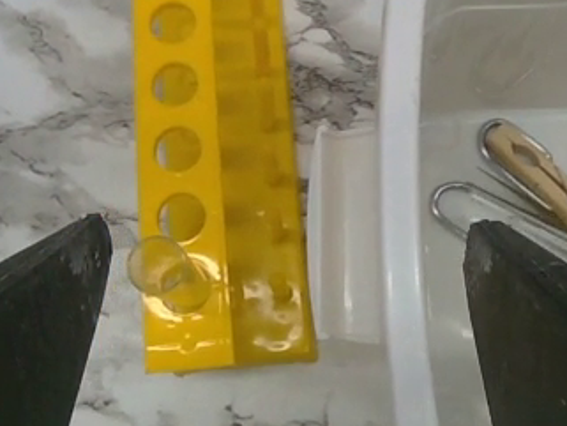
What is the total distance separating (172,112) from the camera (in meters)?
0.324

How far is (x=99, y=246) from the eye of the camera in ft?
0.507

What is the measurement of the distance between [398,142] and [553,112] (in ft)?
0.742

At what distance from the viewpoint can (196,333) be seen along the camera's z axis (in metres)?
0.306

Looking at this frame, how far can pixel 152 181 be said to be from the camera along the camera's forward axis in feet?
1.044

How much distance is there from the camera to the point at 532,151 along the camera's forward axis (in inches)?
15.58

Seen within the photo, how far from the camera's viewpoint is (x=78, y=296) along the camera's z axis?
0.138m

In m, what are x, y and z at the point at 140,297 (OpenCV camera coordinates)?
(-0.080, 0.047, 0.399)

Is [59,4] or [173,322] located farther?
[59,4]

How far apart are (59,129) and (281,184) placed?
13.9 cm

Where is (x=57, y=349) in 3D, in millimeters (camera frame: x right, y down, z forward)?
(-40, 24, 128)

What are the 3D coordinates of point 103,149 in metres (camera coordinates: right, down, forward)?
(-0.107, -0.038, 0.415)

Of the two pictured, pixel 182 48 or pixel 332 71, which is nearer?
pixel 182 48

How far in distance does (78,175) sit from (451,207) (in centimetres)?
22.0

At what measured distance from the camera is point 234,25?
1.348ft

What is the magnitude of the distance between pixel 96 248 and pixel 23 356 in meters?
0.041

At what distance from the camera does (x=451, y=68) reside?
34.9 centimetres

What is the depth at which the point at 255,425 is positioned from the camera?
0.387 m

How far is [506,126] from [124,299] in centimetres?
24.3

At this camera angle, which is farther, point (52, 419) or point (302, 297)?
point (302, 297)

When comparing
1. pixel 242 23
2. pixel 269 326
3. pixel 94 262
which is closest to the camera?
pixel 94 262

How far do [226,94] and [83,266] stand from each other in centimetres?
27.4

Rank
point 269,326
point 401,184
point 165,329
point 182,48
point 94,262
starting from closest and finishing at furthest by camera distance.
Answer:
point 94,262 → point 401,184 → point 165,329 → point 182,48 → point 269,326
